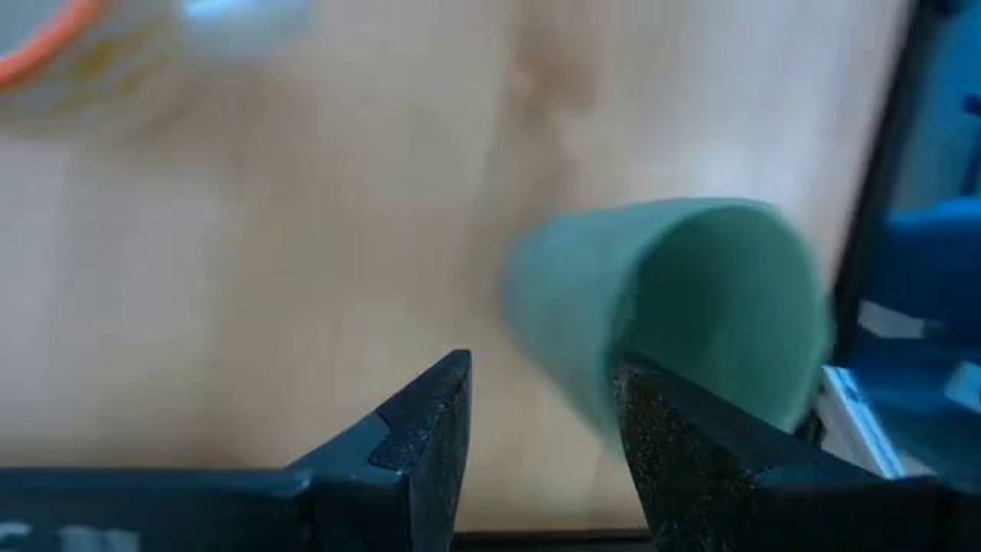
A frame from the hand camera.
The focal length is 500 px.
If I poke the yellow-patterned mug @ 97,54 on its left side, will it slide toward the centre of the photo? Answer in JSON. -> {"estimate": "yes"}
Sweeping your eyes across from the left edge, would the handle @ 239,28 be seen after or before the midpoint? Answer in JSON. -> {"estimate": "before"}
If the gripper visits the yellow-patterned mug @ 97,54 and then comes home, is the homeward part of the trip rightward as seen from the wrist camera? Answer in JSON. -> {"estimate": "yes"}
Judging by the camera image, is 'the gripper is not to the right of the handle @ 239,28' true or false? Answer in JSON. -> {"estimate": "false"}
